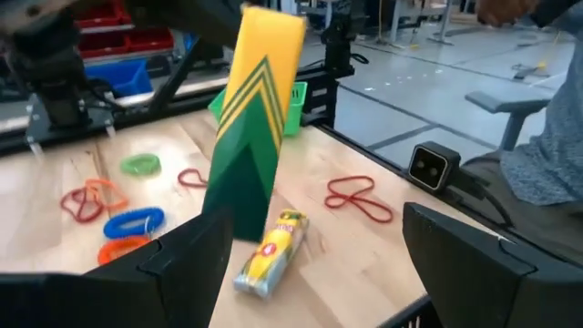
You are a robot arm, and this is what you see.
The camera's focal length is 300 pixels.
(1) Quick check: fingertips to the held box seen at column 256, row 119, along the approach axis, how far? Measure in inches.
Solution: Projected onto the approach axis, the distance from the fingertips to the held box seen at column 256, row 119 comes to 0.5 in.
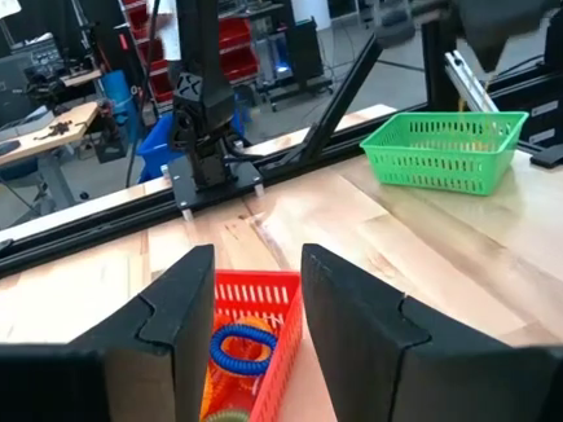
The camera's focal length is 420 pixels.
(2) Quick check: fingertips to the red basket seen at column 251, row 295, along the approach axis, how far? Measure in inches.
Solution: Projected onto the approach axis, the distance from the fingertips to the red basket seen at column 251, row 295 comes to 7.8 in.
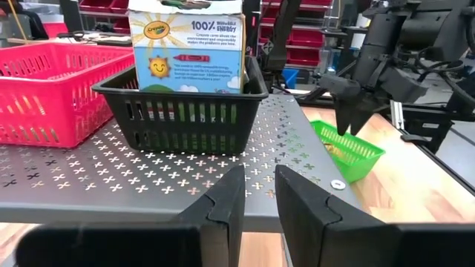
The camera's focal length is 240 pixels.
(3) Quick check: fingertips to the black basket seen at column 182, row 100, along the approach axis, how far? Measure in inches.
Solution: Projected onto the approach axis, the distance from the fingertips to the black basket seen at column 182, row 100 comes to 2.3 in.
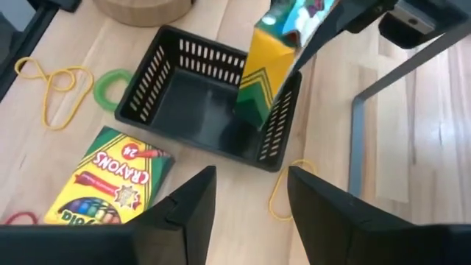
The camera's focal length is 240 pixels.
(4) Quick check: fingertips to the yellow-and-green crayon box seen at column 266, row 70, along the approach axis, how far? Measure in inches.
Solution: Projected onto the approach axis, the distance from the fingertips to the yellow-and-green crayon box seen at column 266, row 70 comes to 2.0 in.
